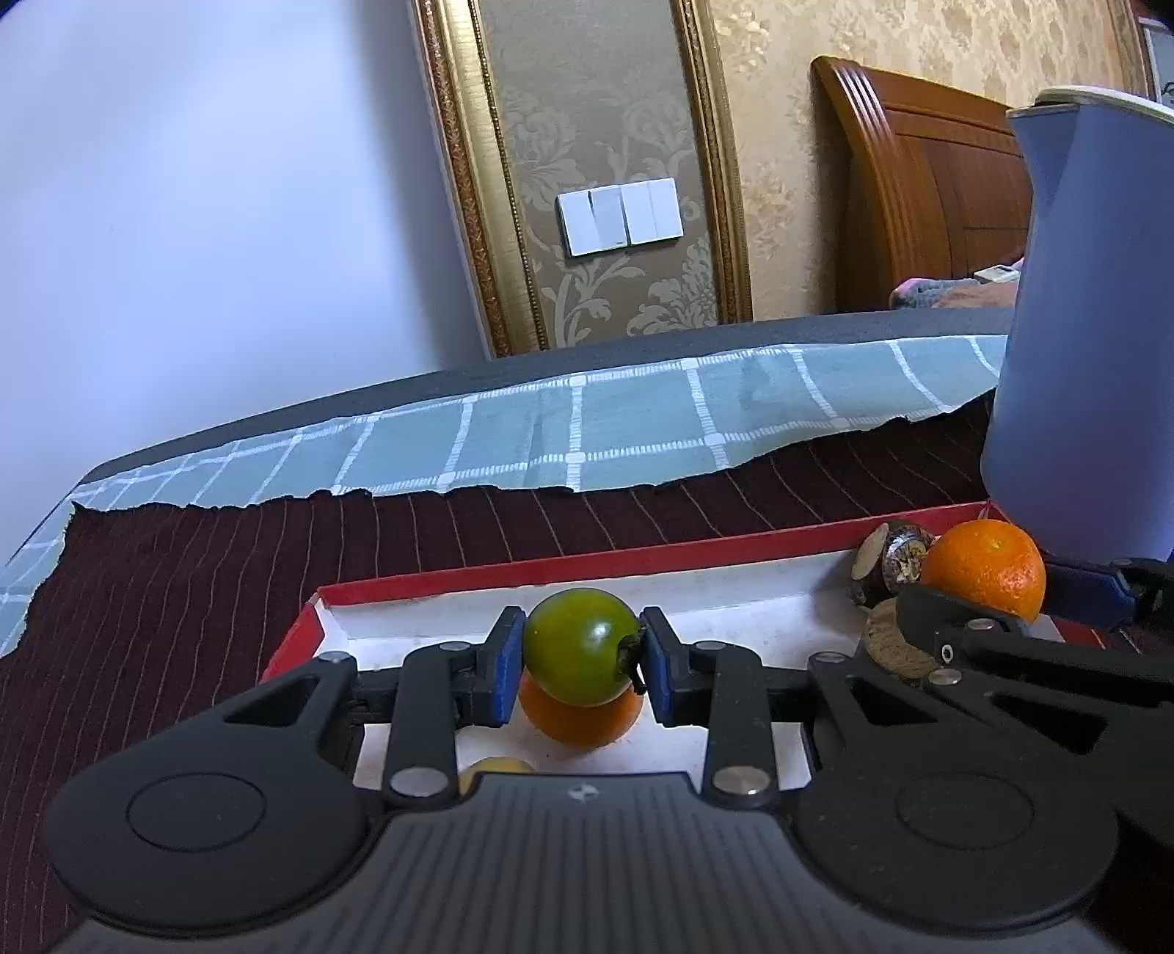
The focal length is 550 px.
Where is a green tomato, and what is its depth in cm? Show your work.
Pixel: (572, 634)
Opposite edges: (569, 705), (588, 588)
Apparent size = sqrt((588 - 569)^2 + (705 - 588)^2) = 119 px
Real size ≈ 3.2 cm
Depth = focal length * real size / apparent size = 550 * 3.2 / 119 = 14.8 cm
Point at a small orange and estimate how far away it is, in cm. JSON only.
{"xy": [984, 561], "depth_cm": 12.6}
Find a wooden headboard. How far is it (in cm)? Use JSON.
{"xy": [939, 190], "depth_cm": 75.0}
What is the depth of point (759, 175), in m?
0.768
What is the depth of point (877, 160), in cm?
68.7
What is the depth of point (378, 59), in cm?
55.7
